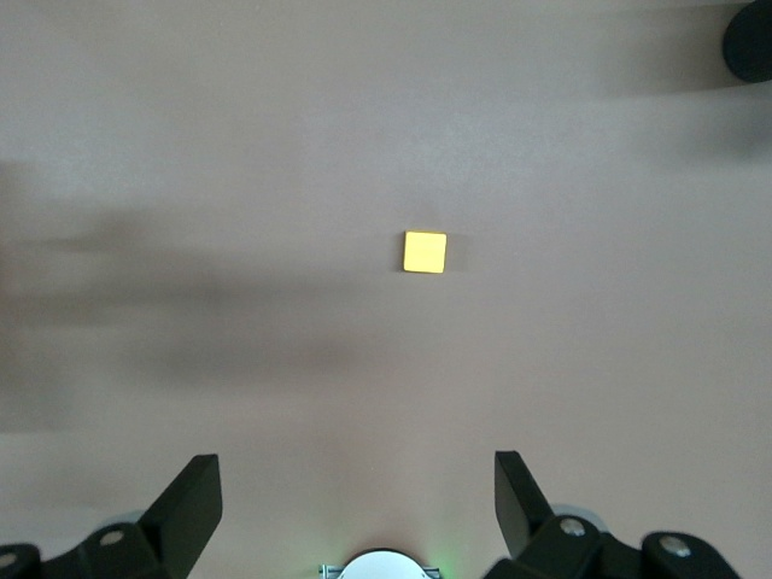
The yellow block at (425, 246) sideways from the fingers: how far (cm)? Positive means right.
6.1
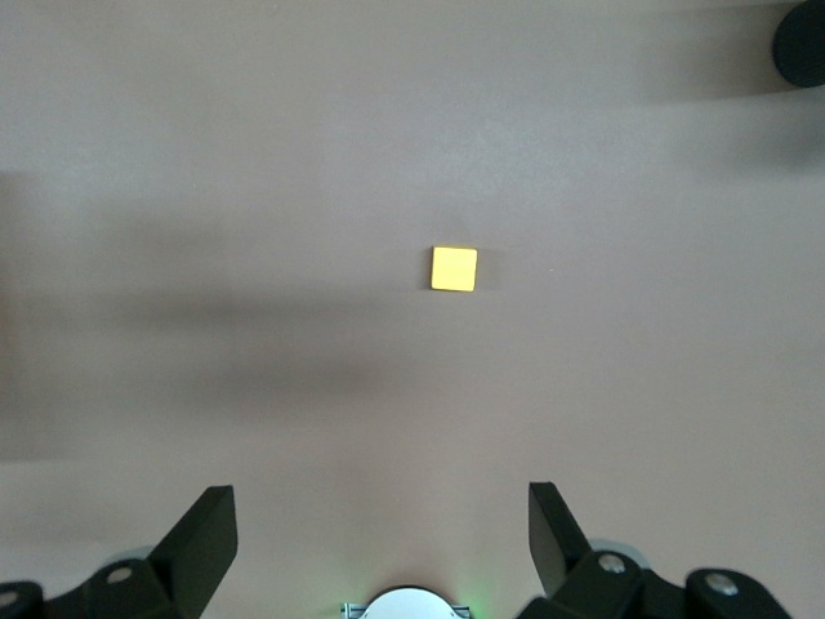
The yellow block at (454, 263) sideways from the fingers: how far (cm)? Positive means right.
6.1
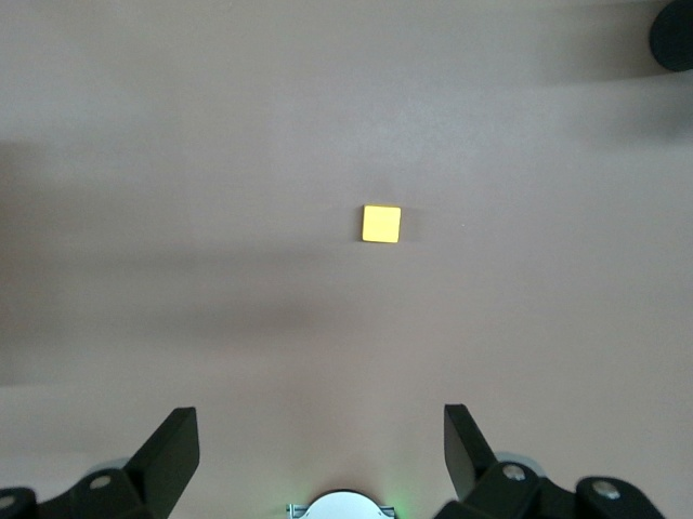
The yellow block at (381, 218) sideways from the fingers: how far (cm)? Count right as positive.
6.1
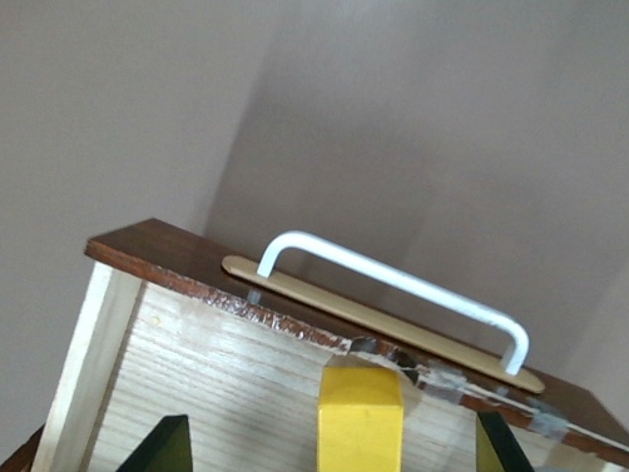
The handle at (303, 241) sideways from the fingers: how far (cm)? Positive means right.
-2.3
